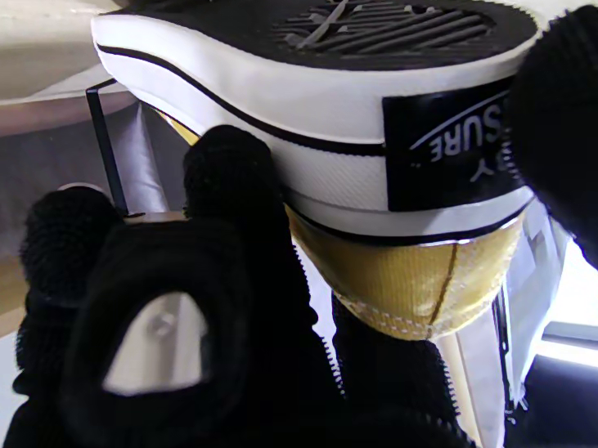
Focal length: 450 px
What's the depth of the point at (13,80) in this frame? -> 0.338 m
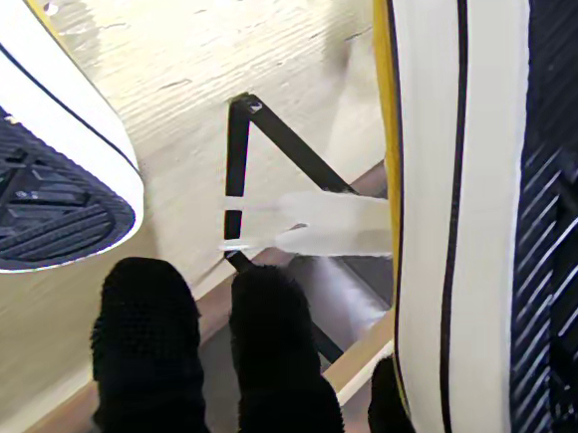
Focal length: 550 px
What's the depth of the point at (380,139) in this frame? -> 0.567 m
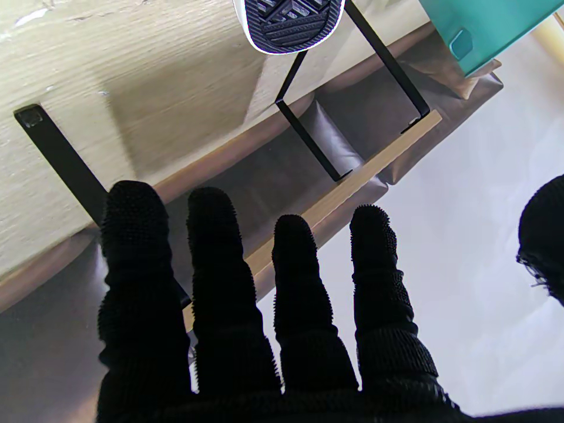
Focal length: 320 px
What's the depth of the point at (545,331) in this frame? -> 0.537 m
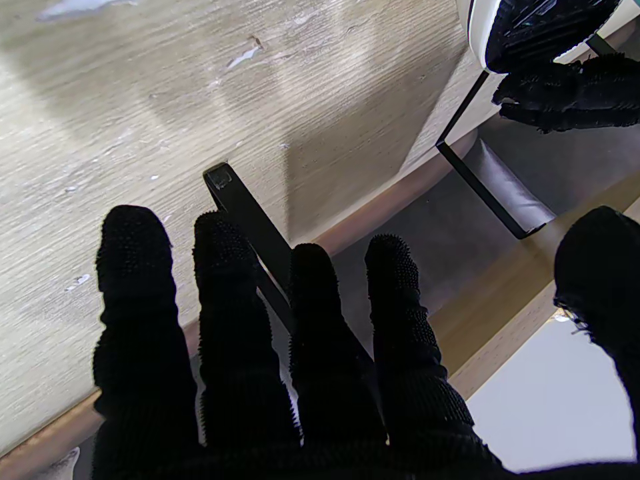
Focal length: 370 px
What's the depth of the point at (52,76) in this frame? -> 0.101 m
